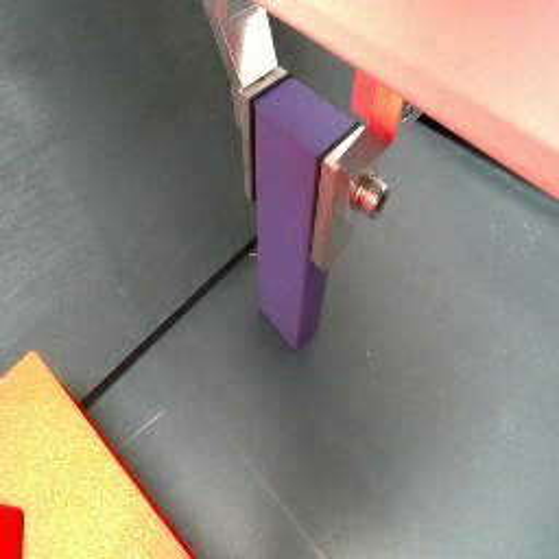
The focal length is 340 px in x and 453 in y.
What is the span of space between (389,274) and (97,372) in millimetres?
173

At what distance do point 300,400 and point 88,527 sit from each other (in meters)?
0.102

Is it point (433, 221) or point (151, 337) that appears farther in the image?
point (433, 221)

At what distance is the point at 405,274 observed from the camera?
8.51 inches

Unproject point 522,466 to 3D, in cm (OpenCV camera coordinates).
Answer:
(11.8, 6.5, 16.0)

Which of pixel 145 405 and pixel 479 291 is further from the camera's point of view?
pixel 479 291

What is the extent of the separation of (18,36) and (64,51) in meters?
0.018

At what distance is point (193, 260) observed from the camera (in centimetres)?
20.0

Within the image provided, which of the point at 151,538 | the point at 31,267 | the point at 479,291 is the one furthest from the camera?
the point at 479,291

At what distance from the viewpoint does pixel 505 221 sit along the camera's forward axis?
23.8 cm

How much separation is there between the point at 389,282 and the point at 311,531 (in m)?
0.118

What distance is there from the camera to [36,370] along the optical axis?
13.2 cm

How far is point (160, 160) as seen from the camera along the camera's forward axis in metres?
0.190

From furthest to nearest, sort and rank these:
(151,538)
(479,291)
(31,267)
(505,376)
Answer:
1. (479,291)
2. (505,376)
3. (31,267)
4. (151,538)

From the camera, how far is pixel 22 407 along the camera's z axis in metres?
0.124

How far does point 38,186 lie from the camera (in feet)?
0.525

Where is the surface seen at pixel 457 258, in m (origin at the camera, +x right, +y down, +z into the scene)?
(0.121, -0.011, 0.222)

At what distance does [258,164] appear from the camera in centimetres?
13.9

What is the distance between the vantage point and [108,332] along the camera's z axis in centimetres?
17.5

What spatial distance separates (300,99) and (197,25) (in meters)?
0.112

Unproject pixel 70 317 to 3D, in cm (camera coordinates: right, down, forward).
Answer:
(-9.9, 1.3, 16.7)

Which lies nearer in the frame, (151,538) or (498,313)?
(151,538)

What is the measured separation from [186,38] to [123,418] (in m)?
0.163
